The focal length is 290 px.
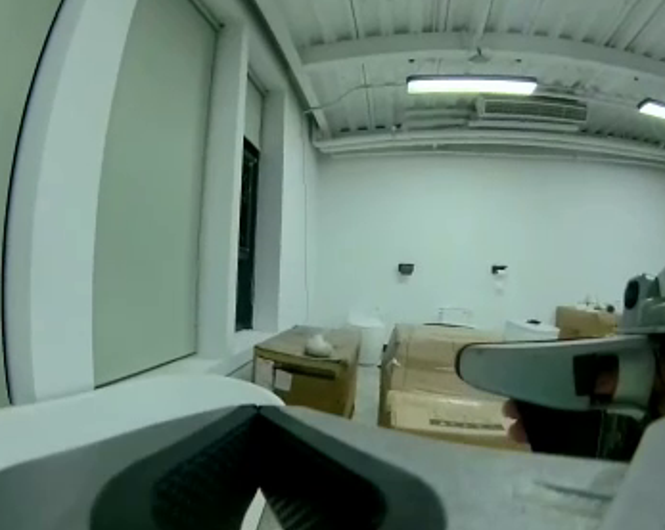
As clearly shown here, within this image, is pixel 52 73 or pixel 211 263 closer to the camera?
pixel 52 73

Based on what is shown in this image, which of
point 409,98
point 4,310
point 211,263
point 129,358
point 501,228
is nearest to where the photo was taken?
point 4,310

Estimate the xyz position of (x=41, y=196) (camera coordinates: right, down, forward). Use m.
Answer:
(-0.708, -0.182, 0.476)

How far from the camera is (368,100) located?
2.99 meters

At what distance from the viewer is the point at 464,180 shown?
11.142ft

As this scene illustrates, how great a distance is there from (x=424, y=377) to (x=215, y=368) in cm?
95.5

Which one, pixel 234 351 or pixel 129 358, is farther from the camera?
pixel 234 351

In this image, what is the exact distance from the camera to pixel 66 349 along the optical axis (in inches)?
21.68

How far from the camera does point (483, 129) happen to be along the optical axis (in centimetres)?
299.2

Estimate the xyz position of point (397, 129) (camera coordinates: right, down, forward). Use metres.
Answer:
(0.809, -1.568, 3.300)

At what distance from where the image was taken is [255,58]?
1.88 m

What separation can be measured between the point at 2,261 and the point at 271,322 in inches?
71.93

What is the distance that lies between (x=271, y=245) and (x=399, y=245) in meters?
1.75

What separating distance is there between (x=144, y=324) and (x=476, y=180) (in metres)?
3.64

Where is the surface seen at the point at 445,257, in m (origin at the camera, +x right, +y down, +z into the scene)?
(1.295, -0.086, 3.376)

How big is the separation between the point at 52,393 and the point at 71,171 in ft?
2.07

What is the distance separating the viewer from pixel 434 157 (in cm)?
345.2

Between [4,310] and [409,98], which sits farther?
[409,98]

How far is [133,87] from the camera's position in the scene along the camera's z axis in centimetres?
89.4

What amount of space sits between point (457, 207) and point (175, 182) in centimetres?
310.2

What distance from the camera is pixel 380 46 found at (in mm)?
2046

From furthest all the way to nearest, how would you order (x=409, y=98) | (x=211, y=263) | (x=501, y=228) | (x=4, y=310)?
(x=501, y=228) > (x=409, y=98) > (x=211, y=263) > (x=4, y=310)

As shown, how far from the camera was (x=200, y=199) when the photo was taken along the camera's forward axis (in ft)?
4.67
